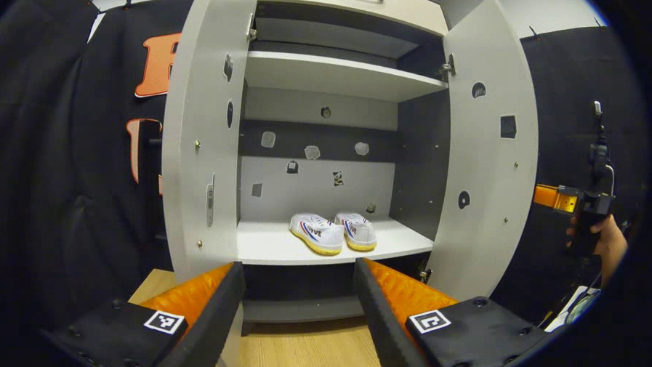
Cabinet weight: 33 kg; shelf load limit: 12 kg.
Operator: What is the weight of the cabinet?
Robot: 33 kg
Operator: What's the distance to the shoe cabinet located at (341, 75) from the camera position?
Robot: Maybe 49.9 centimetres.
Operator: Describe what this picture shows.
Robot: A gripper with orange and black fingers faces an open cabinet holding a pair of white shoes on a shelf, with black curtains on both sides.
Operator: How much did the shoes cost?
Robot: The photo doesn't show what the shoes cost.
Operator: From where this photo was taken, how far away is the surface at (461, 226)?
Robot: Its depth is about 46.7 centimetres.
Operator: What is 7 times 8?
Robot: 56
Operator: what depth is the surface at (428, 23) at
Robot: Close to 46.0 centimetres.
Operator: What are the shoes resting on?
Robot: A white cabinet shelf
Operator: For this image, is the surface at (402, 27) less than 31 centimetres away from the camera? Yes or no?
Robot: No
